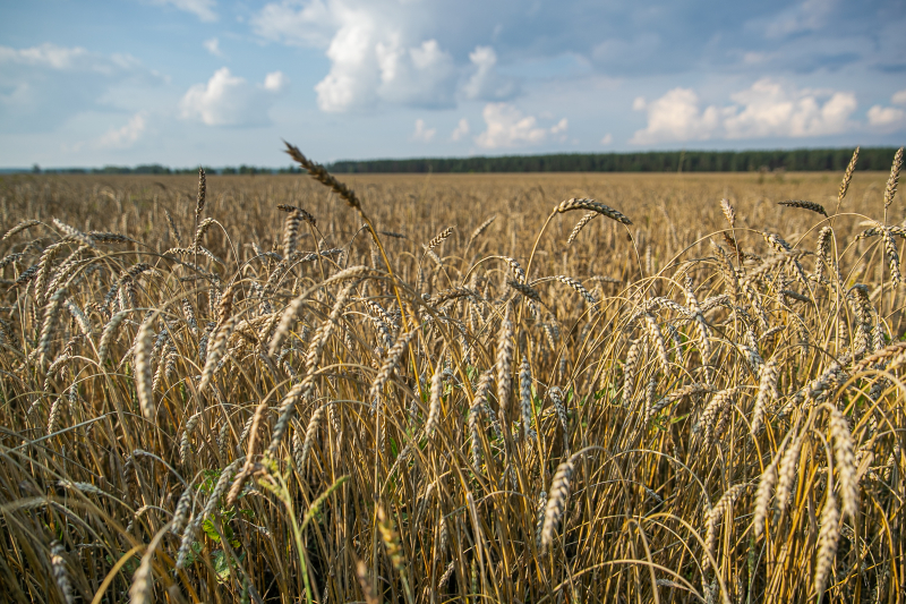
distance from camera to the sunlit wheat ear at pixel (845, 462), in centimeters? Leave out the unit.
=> 40.5
